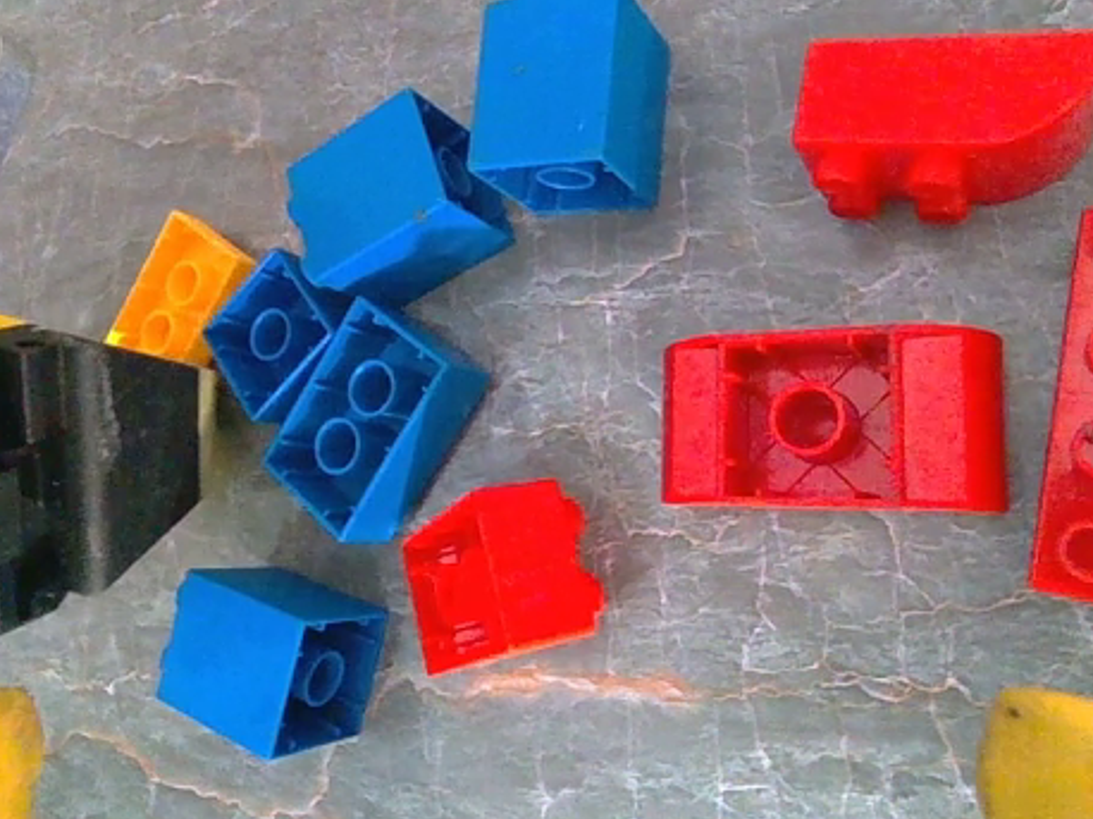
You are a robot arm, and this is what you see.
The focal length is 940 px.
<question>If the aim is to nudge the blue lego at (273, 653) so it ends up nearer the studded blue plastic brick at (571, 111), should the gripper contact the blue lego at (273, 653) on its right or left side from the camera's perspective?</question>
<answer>left</answer>
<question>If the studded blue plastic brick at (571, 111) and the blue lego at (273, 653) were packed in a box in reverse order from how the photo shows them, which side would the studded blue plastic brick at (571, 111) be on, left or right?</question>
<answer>left</answer>
